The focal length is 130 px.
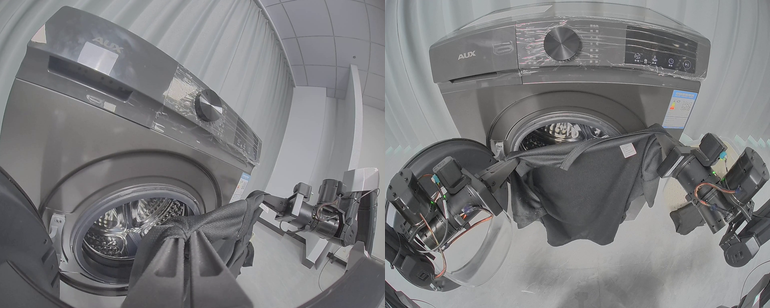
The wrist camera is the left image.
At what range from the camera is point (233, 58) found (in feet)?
3.321

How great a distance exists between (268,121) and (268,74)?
2.096ft

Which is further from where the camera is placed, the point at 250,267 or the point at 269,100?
the point at 269,100

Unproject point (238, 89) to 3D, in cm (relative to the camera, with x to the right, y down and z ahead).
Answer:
(43.8, -60.7, 112.9)

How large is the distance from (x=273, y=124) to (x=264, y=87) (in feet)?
2.058

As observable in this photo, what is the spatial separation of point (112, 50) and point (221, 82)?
3.400ft

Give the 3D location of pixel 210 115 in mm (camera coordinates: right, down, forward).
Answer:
(33, -71, 231)

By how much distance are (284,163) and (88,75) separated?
2.764 metres

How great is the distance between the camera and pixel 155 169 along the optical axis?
0.225 meters

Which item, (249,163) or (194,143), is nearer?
(194,143)

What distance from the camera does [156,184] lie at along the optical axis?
0.234 m

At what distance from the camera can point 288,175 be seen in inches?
80.91

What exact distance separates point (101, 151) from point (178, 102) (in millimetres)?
140

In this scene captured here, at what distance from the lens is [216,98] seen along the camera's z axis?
242 mm

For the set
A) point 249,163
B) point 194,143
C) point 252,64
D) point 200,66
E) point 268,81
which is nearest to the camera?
point 194,143

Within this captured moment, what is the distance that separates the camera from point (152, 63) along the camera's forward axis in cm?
16.5

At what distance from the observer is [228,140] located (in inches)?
11.68

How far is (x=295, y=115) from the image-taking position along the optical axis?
2202mm

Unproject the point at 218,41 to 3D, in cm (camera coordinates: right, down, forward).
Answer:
(23.1, -94.0, 87.2)

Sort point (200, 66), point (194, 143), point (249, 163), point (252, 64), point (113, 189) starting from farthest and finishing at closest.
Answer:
point (252, 64) > point (200, 66) > point (249, 163) > point (194, 143) > point (113, 189)

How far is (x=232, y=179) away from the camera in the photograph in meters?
0.368

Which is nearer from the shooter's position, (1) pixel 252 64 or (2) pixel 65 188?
(2) pixel 65 188

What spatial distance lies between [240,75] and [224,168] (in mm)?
1172
